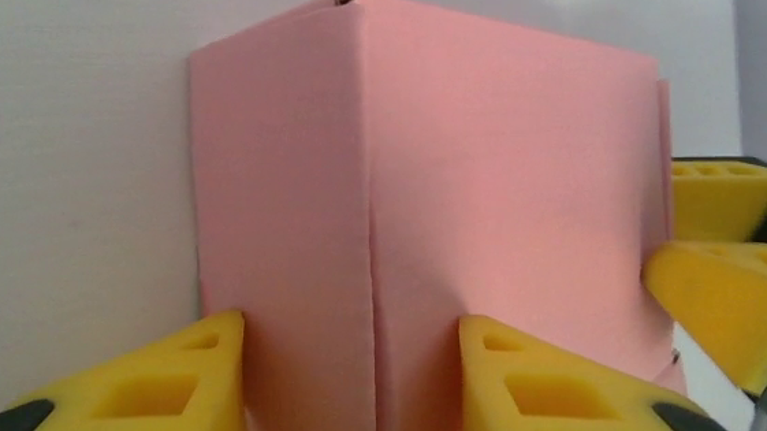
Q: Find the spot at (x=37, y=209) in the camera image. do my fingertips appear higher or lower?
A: Lower
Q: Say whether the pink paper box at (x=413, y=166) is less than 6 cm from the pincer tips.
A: Yes
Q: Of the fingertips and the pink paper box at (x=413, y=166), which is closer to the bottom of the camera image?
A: The fingertips
